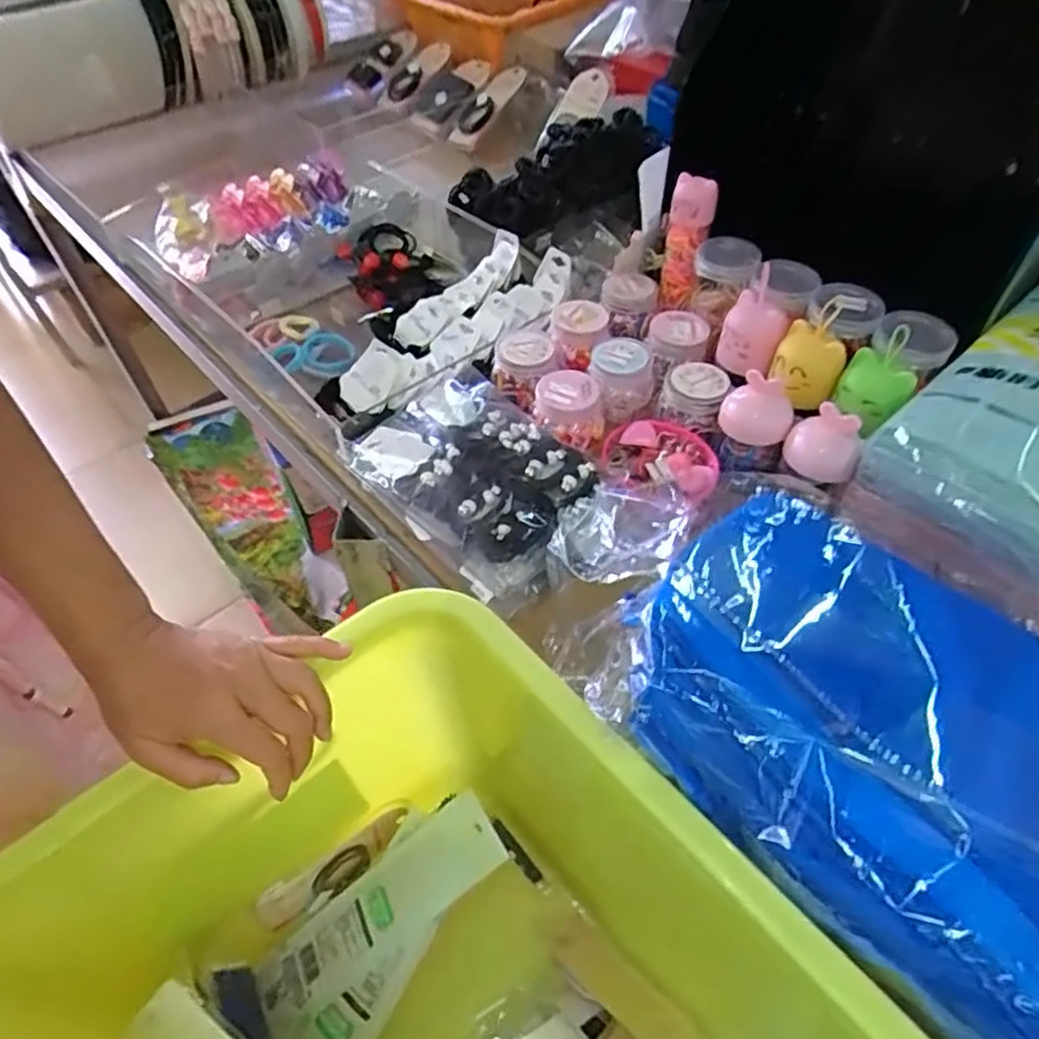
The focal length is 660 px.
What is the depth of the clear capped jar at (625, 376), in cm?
58.7
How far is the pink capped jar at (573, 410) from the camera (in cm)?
55.2
